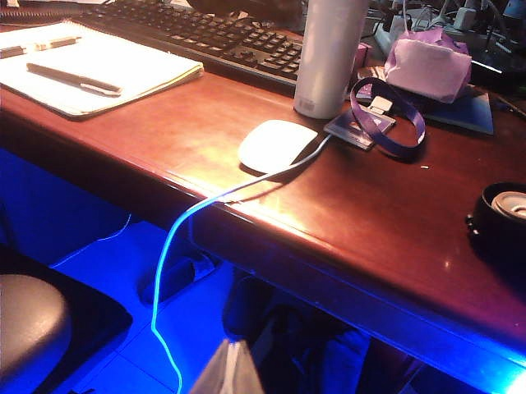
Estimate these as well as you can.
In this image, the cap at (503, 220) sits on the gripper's right.
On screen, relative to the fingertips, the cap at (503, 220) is higher.
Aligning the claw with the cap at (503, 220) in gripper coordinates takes 18.2 centimeters right and 7.2 centimeters down.
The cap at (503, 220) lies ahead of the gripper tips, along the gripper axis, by 17.5 centimeters.
